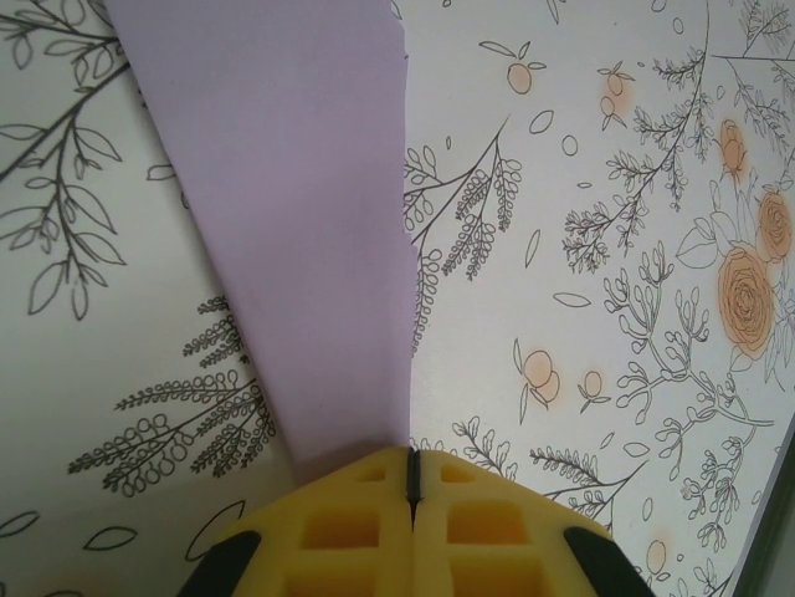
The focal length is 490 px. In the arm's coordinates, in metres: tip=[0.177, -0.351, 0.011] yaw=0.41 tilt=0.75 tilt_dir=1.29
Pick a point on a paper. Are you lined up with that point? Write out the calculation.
Paper: pixel (311, 225)
Where the gripper would land if lowered vertically: (401, 472)
Gap right in the image ~ -0.020 m
Gap up in the image ~ 0.047 m
Image right, in the arm's axes = (cos(yaw), sin(yaw)) = (cos(0.41), sin(0.41)) = (0.917, 0.399)
Image up, in the arm's axes = (-sin(yaw), cos(yaw)) = (-0.399, 0.917)
Move = gap right * image right + gap up * image up = -0.020 * (0.917, 0.399) + 0.047 * (-0.399, 0.917) = (-0.037, 0.035) m
Goal = tip + move = (0.177, -0.351) + (-0.037, 0.035) = (0.140, -0.316) m
Distance to move = sqrt((-0.037)**2 + 0.035**2) = 0.051 m
Lined up (within 0.02 m)? 0.051 >= 0.02, so no
